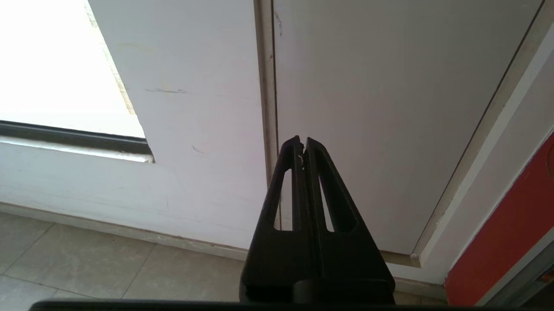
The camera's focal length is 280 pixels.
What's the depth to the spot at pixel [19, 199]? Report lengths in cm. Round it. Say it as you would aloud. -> one hundred thirty-eight centimetres
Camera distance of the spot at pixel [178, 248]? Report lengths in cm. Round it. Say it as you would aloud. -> one hundred twenty-nine centimetres
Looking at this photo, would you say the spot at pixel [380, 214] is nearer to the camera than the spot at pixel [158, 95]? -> nope
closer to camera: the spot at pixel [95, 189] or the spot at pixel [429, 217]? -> the spot at pixel [429, 217]
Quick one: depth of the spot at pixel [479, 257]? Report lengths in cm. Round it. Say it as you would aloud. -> seventy-nine centimetres
